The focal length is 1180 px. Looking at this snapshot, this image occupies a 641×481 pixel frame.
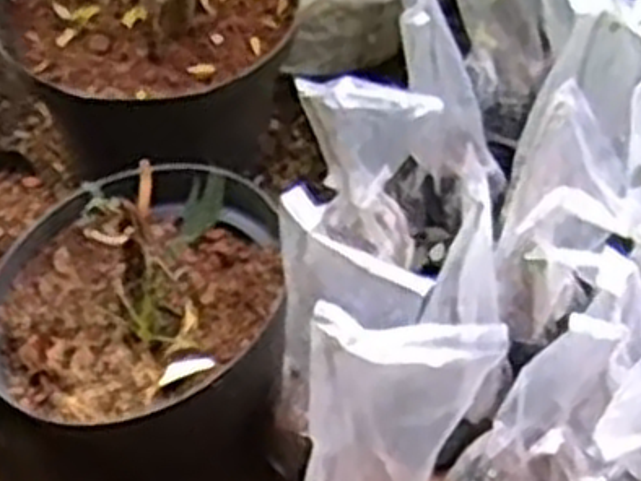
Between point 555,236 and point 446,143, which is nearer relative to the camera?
point 555,236

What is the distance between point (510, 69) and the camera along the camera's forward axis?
1.073 meters

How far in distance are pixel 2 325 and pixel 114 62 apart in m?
0.278

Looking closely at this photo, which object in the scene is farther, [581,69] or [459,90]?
[459,90]

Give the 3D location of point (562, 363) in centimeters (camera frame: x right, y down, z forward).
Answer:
(15.6, 7.9, 76.0)

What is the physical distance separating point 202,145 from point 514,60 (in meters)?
0.302

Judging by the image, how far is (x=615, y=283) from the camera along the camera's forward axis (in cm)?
72.3

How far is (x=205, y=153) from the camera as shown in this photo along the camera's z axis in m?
1.133

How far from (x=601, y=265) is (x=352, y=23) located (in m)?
0.575

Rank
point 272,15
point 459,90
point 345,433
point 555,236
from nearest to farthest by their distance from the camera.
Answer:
point 345,433 → point 555,236 → point 459,90 → point 272,15

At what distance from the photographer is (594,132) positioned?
0.830 metres

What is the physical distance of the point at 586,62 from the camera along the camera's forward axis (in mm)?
880

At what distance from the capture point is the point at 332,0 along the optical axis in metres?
1.223

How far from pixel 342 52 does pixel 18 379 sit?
55.6cm

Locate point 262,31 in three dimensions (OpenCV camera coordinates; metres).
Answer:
(-0.052, -0.186, 1.064)

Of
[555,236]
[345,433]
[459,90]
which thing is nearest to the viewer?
[345,433]

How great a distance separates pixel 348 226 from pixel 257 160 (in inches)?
10.95

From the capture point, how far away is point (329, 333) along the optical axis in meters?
0.673

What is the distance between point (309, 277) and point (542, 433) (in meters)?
0.192

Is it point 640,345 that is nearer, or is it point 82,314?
point 640,345

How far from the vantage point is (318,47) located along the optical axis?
1.242 meters

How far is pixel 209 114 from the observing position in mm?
1128

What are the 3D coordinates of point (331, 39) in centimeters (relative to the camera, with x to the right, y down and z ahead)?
(1.1, -20.8, 124.0)
